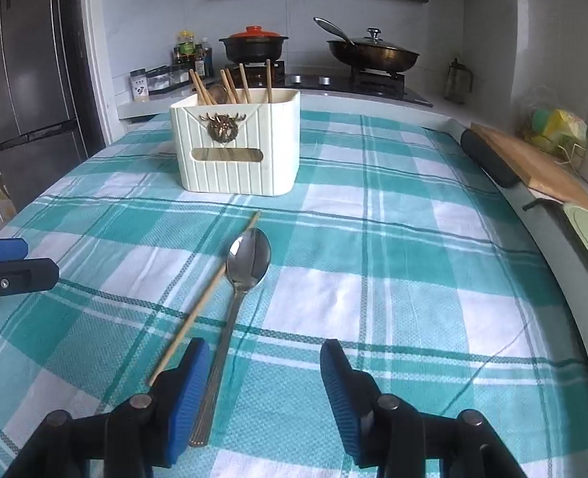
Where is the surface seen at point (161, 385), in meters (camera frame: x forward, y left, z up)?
(0.078, 0.041, -0.046)

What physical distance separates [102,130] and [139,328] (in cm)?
89.0

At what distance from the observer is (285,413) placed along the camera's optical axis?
169 mm

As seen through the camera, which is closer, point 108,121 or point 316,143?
point 316,143

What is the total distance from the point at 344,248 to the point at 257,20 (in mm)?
1272

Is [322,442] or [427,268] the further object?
[427,268]

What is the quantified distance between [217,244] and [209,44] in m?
1.29

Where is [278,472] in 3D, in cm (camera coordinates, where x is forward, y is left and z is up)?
(13.5, 0.5, -13.9)

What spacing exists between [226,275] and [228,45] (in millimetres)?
977

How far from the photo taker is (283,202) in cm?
38.0

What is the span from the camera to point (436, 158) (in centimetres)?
54.5

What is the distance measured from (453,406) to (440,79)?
1.36m

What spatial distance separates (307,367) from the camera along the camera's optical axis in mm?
199

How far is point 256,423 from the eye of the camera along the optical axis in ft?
0.53

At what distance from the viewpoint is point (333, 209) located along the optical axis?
1.212ft

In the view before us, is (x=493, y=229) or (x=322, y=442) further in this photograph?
(x=493, y=229)

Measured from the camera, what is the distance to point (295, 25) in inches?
41.81

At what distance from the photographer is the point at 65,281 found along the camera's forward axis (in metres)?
0.25

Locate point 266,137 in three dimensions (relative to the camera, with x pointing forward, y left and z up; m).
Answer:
(0.340, 0.031, 0.122)

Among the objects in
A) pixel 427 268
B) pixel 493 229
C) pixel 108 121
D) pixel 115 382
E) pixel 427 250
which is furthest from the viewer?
pixel 108 121

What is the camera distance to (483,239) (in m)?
0.33

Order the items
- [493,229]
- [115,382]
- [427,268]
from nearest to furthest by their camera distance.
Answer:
[115,382] < [427,268] < [493,229]

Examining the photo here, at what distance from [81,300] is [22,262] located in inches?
5.83
